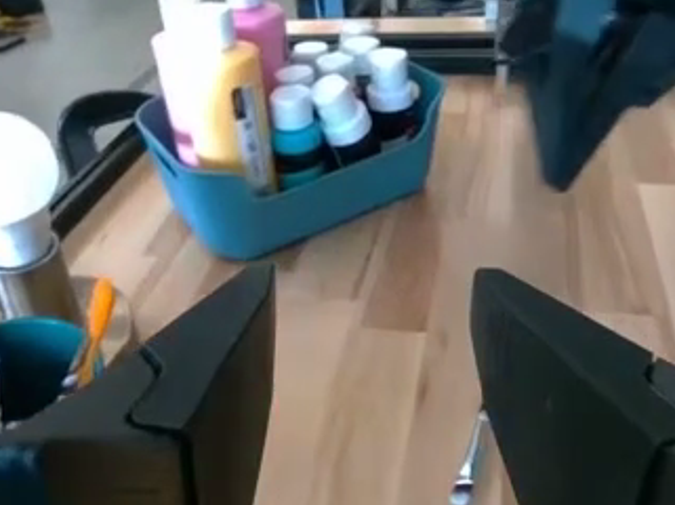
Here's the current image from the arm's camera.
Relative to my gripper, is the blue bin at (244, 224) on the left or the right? Confirmed: left.
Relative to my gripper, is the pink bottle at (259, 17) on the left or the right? Confirmed: left.
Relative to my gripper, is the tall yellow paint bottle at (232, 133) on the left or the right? Confirmed: left.
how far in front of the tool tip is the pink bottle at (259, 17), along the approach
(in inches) That'd be 14.7 inches.
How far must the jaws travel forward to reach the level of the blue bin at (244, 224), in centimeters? Roughly 30.4 centimeters ahead of the tips.
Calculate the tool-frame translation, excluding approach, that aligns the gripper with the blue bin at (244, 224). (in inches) The alignment correction needed for the blue bin at (244, 224) in the tool frame is 2.3 inches to the left and 4.4 inches down.
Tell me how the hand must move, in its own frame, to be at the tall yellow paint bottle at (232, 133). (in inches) It's 2.5 inches to the left, 2.1 inches down and 12.0 inches forward in the gripper's frame.
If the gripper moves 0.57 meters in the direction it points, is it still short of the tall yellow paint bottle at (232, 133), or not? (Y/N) N
